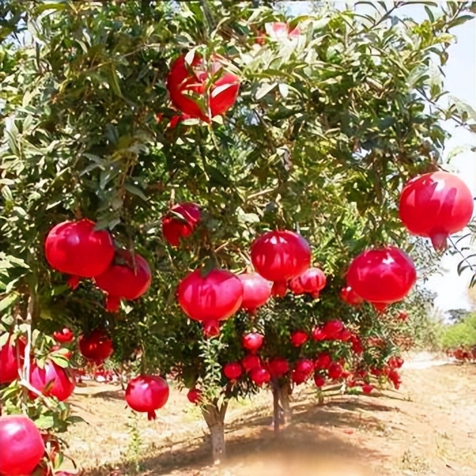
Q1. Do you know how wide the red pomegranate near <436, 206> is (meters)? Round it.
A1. 0.1 meters

